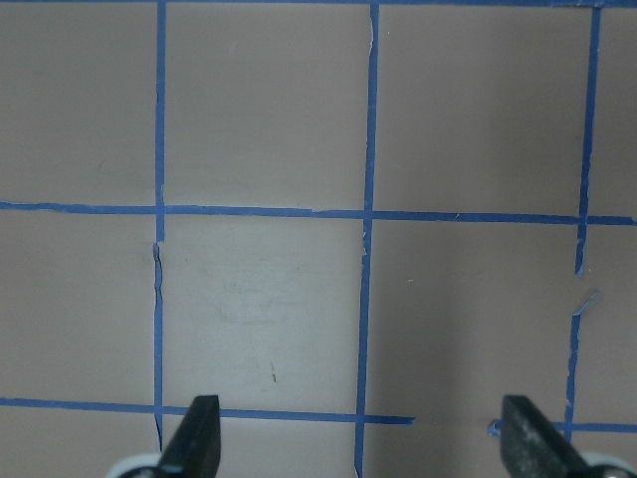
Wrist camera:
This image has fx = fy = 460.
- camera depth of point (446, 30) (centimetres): 51.3
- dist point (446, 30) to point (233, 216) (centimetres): 31.7
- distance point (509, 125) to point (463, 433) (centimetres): 35.8
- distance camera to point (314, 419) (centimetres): 54.5
